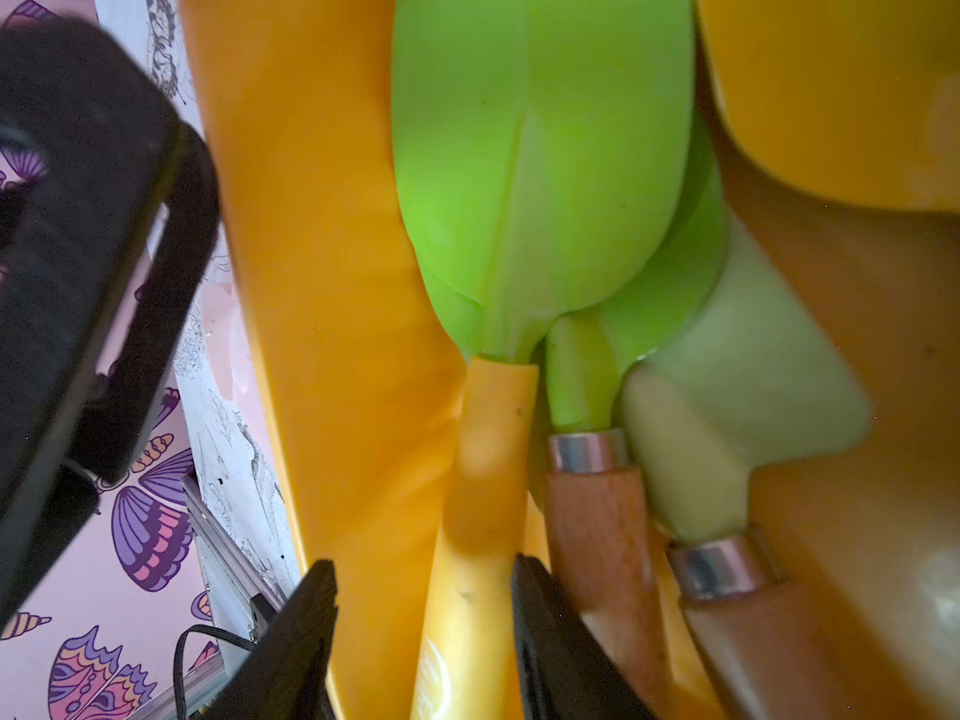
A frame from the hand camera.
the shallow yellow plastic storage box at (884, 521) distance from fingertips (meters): 0.088
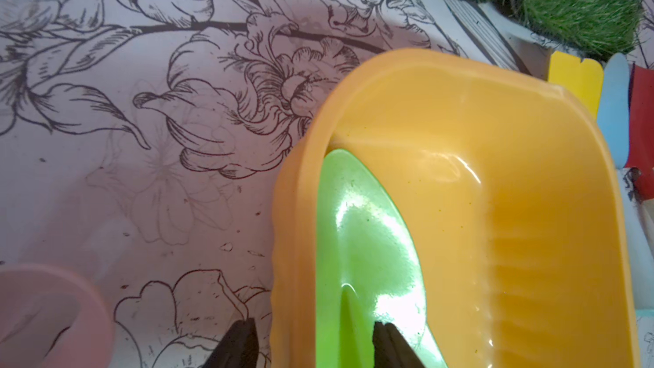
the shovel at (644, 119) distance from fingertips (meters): 0.364
